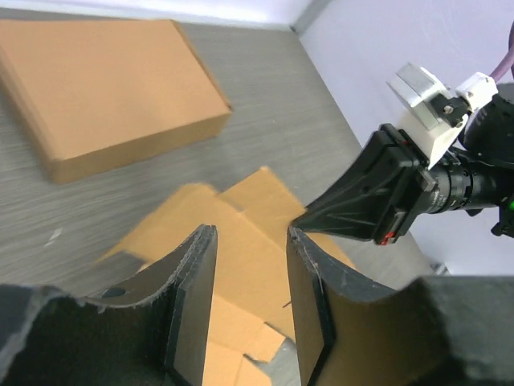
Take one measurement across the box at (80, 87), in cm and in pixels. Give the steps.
Real size ≈ 25.6 cm
Opposite edges: (16, 107), (194, 52)
Apparent size = √((194 - 16)² + (107 - 52)²) = 186 px
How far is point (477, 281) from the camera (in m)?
0.035
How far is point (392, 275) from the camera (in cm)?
64.6
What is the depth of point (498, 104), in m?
0.257
